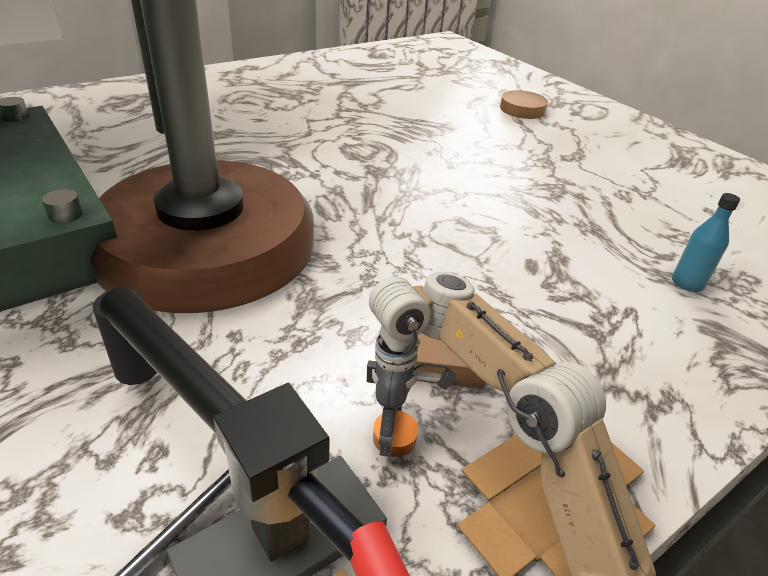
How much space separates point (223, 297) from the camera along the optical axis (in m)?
1.10

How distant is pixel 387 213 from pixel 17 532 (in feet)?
3.21

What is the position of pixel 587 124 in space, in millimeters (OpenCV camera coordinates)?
(695, -558, 1968)

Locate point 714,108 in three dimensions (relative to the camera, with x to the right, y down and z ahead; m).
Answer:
(1.956, -1.062, 3.413)

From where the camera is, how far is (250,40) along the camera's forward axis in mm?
3809

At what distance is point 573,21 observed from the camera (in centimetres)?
398.6

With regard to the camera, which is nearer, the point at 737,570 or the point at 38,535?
the point at 38,535

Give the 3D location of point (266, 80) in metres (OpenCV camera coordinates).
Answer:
(-0.426, -0.752, 2.091)

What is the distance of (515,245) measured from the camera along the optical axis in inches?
53.63

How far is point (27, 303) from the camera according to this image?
109.8cm

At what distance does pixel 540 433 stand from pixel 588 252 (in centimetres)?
80.4

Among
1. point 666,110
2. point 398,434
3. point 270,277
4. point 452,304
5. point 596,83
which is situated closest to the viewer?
point 452,304

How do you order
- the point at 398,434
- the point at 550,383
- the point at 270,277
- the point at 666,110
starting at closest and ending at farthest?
the point at 550,383, the point at 398,434, the point at 270,277, the point at 666,110

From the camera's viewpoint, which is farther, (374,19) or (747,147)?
(374,19)

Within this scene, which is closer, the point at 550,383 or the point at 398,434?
the point at 550,383

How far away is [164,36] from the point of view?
0.97 meters

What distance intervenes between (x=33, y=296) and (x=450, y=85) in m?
1.62

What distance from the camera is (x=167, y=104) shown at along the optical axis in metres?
1.05

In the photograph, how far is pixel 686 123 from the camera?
357.6 centimetres

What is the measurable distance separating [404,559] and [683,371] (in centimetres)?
64.6

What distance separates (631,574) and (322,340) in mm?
622

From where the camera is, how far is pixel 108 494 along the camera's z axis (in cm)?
80.8

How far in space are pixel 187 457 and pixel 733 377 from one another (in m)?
0.97
